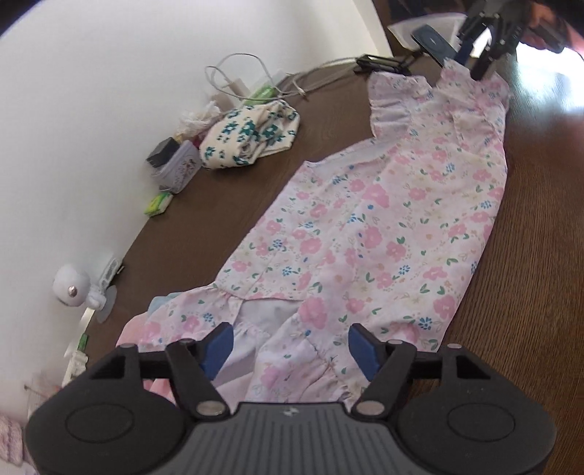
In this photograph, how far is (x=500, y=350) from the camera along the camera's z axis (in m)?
0.142

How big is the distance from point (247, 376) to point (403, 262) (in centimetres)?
15.8

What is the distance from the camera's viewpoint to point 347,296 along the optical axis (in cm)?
21.2

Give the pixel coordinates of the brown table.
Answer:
(529, 255)

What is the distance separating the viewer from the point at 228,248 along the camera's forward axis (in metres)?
0.343

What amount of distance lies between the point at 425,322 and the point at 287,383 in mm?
104

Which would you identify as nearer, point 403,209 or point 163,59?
point 403,209

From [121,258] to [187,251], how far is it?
0.850 ft

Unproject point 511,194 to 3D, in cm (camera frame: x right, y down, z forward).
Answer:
(20.7, -6.6, 18.8)

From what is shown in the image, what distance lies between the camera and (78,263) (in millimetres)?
454

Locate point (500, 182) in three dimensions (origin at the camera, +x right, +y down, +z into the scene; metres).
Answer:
(0.193, -0.076, 0.189)

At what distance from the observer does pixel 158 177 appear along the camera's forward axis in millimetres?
503

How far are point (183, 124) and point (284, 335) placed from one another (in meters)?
0.544

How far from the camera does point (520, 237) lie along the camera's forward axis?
0.168 m

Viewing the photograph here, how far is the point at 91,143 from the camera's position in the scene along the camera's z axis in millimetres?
408

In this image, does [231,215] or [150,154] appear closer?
[231,215]

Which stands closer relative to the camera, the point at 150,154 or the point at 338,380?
the point at 338,380

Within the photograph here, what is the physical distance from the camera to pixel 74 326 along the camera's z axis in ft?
1.526
